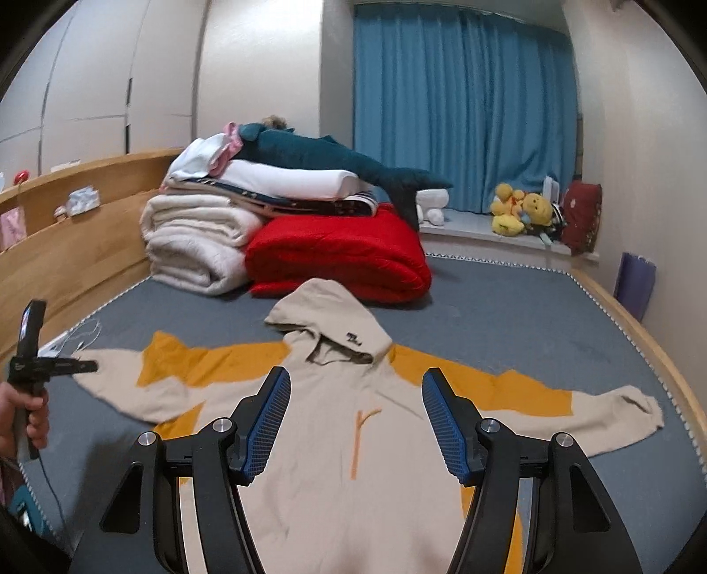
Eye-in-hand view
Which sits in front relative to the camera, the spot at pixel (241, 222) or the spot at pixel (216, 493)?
the spot at pixel (216, 493)
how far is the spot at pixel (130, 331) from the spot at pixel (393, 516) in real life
88.0cm
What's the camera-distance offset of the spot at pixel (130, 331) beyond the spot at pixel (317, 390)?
16.1cm
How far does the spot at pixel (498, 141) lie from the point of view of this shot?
139.6cm
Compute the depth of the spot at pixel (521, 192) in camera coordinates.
110.4cm
